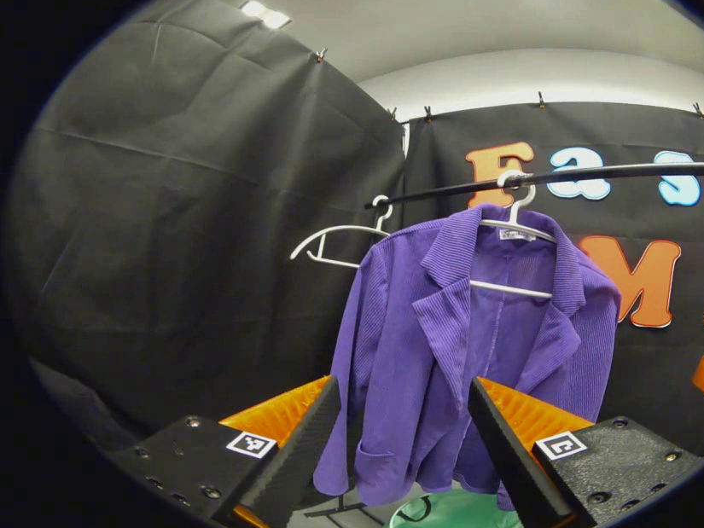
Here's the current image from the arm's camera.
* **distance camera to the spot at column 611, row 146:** 52 cm
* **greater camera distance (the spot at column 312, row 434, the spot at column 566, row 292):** the spot at column 566, row 292
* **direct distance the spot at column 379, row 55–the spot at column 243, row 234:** 212 cm
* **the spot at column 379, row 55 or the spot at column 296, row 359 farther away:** the spot at column 379, row 55
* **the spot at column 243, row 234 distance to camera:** 63 cm
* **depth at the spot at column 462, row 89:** 145 cm
